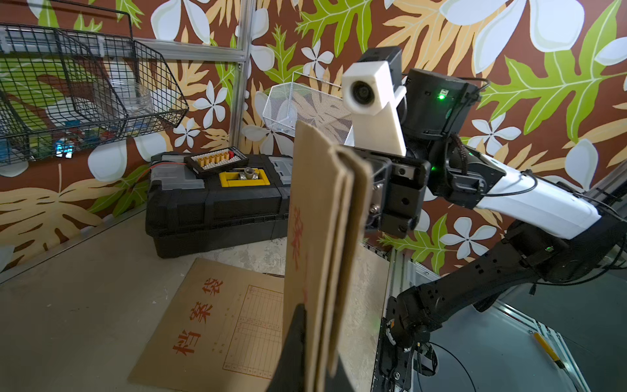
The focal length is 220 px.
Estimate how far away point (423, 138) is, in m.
0.240
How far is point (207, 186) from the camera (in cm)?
50.0
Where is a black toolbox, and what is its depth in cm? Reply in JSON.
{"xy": [201, 217], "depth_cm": 49.4}
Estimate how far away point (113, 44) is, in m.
0.409
